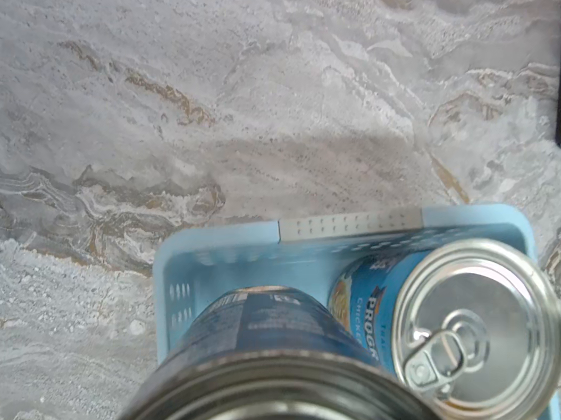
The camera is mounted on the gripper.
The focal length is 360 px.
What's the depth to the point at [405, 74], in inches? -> 11.8 in.
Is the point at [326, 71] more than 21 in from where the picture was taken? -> No.
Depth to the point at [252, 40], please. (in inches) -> 11.4 in.
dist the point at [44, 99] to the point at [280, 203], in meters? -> 0.184 m.
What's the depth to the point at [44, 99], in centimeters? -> 26.5 cm.
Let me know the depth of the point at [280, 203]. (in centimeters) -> 27.1 cm.
